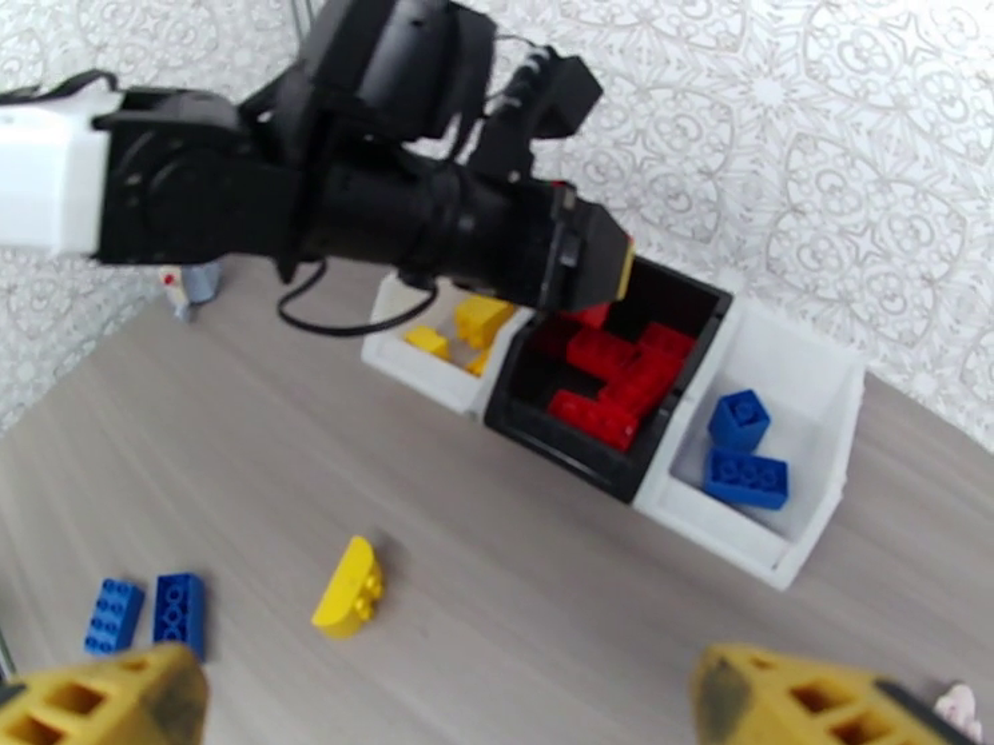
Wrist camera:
Q: The blue lego located at [119, 601], relative to the gripper: left side or right side?
A: left
Q: What's nearer the fingertips, the curved yellow lego located at [346, 606] or the white container located at [806, 378]?
A: curved yellow lego
Q: how far to the black bin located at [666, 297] from the fingertips
(Unit: centimeters)
A: 39.6
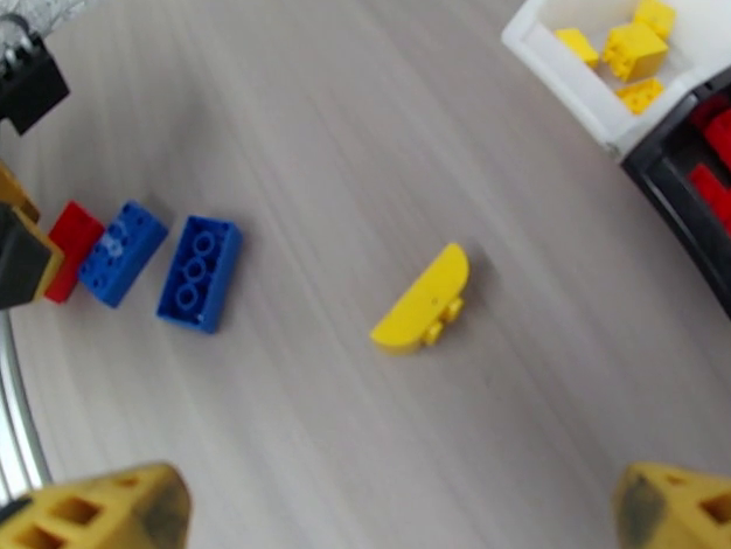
Q: The blue lego located at [208, 248], relative to the gripper: left side or right side?
A: left
Q: how far to the curved yellow lego located at [432, 303] from the fingertips
(Unit: centimeters)
A: 15.3
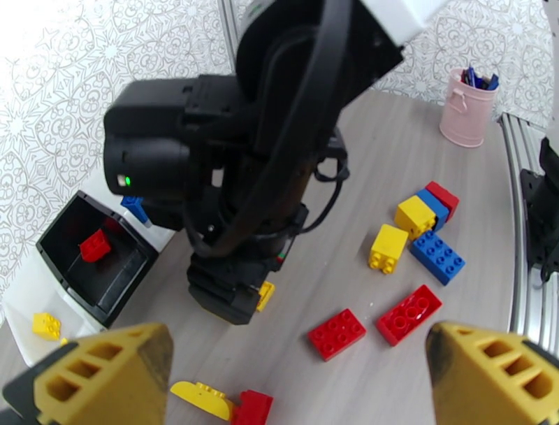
Q: The yellow lego located at [388, 245], relative to the gripper: left side or right side?
A: right
Q: how far to the red lego located at [342, 330] from the fingertips
(Unit: centimeters)
A: 18.7
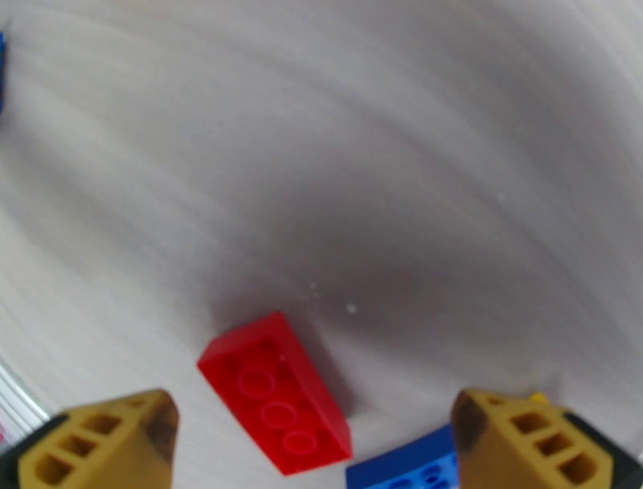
Q: The red lego located at [257, 367], relative to the gripper: left side or right side?
A: left
Q: how far to the blue lego located at [425, 464] from the fingertips
(Unit: centimeters)
A: 7.1
